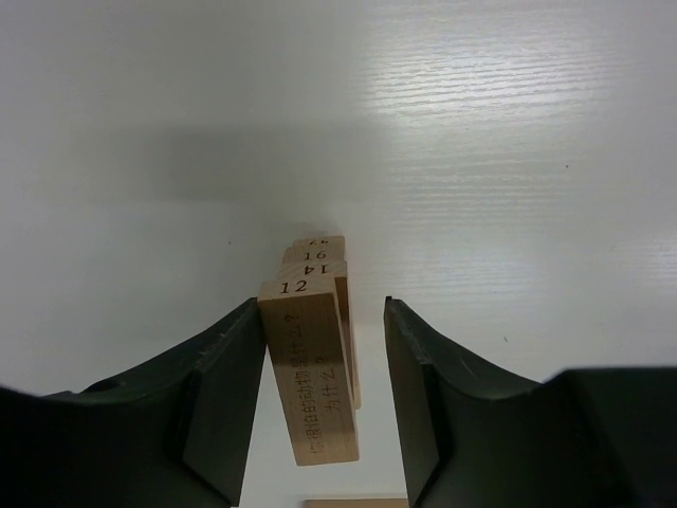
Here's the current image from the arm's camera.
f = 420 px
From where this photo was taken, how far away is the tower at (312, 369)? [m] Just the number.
0.140
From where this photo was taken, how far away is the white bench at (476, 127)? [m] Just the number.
0.179
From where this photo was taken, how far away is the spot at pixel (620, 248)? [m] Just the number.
0.203
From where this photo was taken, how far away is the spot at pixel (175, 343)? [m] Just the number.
0.221
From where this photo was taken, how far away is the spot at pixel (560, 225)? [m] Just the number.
0.198
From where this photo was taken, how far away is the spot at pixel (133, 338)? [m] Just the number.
0.219
